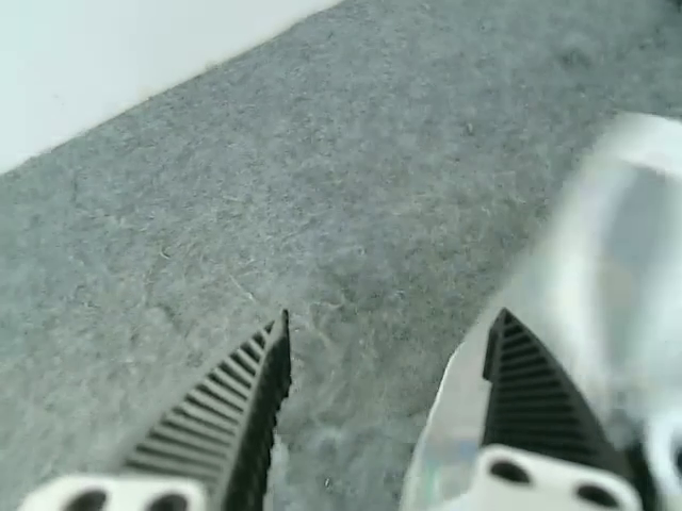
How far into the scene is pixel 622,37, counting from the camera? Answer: I'd estimate 41.3 centimetres.
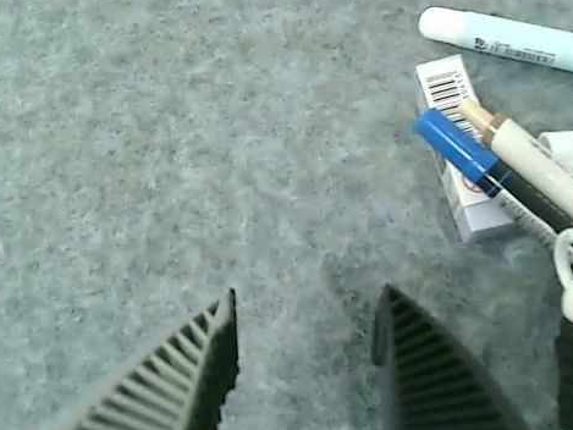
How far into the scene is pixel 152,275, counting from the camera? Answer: I'd estimate 18.0 centimetres.
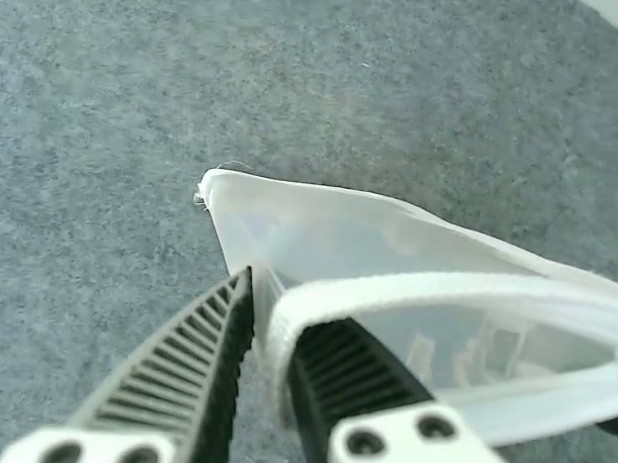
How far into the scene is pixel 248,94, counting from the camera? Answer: I'd estimate 29.9 centimetres.
